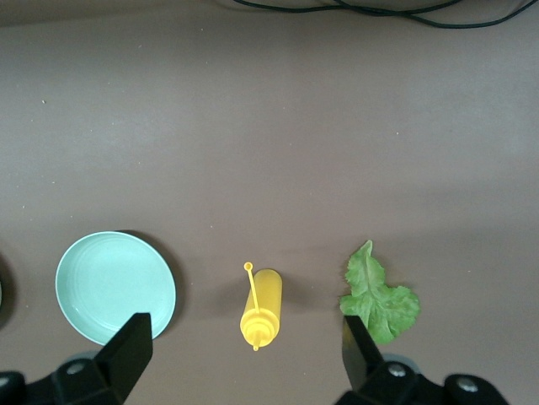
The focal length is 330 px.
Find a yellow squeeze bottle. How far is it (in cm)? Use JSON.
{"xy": [260, 308], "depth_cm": 39.4}
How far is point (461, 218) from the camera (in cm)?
49.5
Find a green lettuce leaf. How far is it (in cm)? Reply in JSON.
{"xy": [379, 299], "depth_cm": 51.2}
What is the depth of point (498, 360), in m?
0.528
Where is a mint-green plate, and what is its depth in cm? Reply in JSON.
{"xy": [115, 287], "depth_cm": 54.0}
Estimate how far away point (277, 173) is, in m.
0.500
